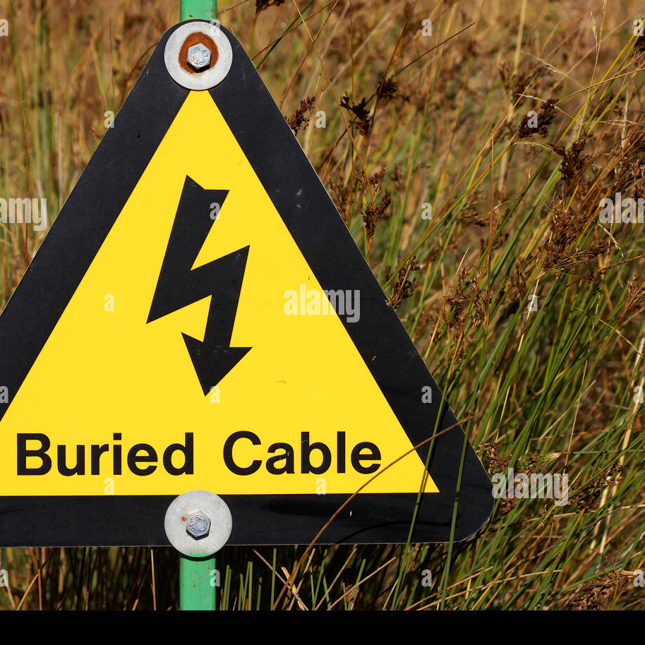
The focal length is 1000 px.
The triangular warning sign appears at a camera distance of sixteen inches.
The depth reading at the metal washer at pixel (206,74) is seventeen inches.
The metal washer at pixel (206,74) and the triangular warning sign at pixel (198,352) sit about five inches from each other.
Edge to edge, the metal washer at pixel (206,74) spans one inch.
